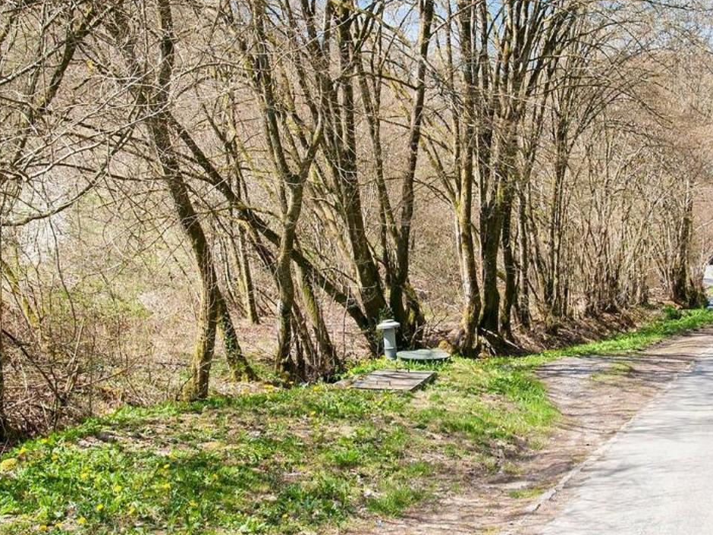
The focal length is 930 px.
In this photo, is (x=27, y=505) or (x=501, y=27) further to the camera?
(x=501, y=27)

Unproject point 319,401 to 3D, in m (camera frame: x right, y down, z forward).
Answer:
(-0.41, 1.52, 10.66)

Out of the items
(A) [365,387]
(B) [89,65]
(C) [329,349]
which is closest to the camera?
(B) [89,65]

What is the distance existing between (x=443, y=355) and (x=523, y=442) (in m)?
4.15

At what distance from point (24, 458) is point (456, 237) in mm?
15508

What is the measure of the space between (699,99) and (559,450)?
1429cm

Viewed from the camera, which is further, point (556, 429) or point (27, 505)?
point (556, 429)

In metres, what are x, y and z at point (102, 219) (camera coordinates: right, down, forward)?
(-3.10, -0.59, 11.55)

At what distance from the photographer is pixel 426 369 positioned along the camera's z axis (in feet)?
43.1

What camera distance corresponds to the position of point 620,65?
19.3m

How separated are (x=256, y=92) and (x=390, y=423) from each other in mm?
4843

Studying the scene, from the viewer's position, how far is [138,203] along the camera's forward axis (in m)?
11.3

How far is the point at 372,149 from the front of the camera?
54.5 ft

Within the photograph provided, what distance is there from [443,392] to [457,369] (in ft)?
7.08

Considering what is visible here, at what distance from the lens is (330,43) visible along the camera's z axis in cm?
1297

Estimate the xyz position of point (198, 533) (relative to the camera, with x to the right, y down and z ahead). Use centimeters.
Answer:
(-108, 183, 650)

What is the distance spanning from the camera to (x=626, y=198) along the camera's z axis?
96.9ft

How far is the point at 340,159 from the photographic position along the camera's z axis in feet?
46.1

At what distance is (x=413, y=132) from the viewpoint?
49.6 feet

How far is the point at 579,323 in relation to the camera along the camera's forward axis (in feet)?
79.1

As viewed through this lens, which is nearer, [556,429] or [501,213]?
[556,429]

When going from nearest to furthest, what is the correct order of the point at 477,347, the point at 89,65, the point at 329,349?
the point at 89,65 < the point at 329,349 < the point at 477,347

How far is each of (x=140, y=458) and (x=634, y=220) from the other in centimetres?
2666
